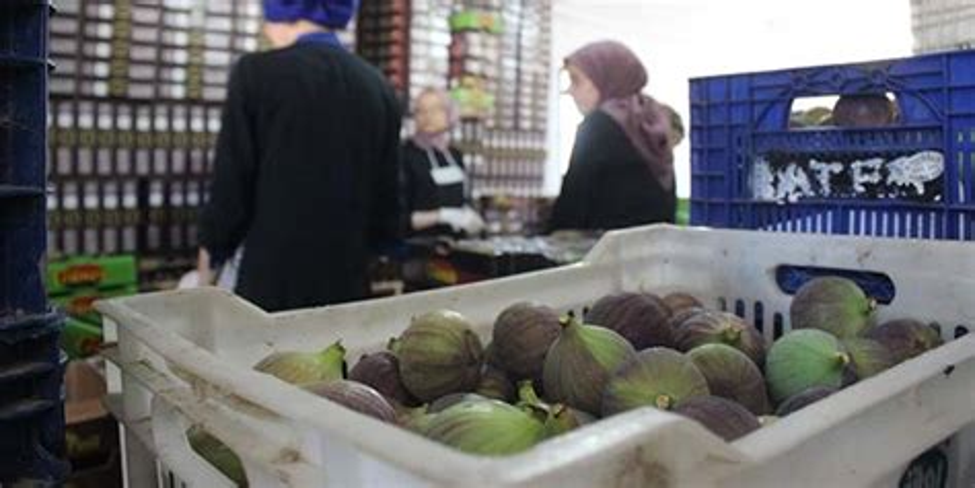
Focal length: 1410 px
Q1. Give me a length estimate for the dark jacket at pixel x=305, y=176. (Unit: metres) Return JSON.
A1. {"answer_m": 0.704}

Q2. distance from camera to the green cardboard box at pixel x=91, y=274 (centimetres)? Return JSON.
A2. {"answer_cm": 475.6}

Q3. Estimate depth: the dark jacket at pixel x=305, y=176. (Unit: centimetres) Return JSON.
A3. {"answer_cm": 371.0}

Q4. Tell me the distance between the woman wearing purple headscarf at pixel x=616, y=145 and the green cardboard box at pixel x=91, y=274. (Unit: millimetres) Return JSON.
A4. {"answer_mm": 1837}

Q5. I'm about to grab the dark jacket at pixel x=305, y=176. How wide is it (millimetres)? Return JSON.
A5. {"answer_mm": 489}

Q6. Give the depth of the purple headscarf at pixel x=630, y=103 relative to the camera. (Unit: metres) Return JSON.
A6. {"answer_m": 4.390}

